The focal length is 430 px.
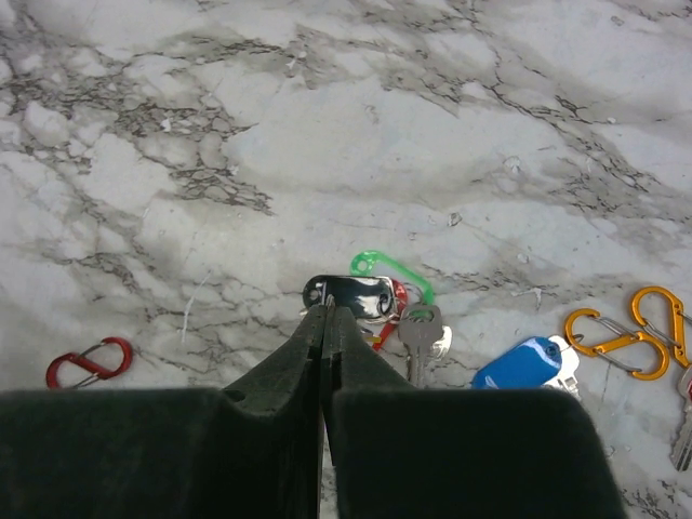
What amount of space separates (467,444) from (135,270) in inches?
10.03

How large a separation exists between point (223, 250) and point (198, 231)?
19mm

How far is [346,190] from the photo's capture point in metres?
0.243

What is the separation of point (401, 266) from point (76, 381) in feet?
0.641

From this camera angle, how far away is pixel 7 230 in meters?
0.262

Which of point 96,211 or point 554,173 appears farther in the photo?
point 96,211

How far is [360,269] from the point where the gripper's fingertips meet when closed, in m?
0.086

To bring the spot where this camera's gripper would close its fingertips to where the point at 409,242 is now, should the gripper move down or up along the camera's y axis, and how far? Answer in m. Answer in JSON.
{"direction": "up", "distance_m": 0.029}

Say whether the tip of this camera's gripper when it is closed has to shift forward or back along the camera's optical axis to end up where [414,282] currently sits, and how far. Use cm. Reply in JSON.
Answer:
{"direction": "forward", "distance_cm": 7.7}

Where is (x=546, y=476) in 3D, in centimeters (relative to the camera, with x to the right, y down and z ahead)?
(1.4, 1.5, 3.0)

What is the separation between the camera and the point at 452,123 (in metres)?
0.244

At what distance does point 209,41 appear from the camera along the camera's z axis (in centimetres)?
27.1

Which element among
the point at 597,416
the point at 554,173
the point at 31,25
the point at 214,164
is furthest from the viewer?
the point at 31,25

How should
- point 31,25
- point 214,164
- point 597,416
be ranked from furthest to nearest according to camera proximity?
point 31,25 > point 214,164 > point 597,416

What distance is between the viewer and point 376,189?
9.50 inches

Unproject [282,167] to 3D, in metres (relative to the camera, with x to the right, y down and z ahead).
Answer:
(-0.038, -0.055, 0.250)

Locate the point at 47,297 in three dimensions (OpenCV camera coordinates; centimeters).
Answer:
(-18.0, 2.2, 25.1)

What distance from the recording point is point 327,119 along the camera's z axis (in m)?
0.252

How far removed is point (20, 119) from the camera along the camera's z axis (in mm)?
276

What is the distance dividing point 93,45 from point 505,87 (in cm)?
26.6

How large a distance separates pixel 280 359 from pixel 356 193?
0.160 m

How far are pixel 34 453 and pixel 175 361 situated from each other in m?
0.222

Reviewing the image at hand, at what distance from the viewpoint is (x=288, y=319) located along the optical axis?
23.4 centimetres

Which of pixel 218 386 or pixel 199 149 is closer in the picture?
pixel 218 386

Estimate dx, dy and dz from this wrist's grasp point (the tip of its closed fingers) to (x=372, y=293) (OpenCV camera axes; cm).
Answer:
(1.9, -0.2, 7.3)

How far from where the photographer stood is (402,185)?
240 mm
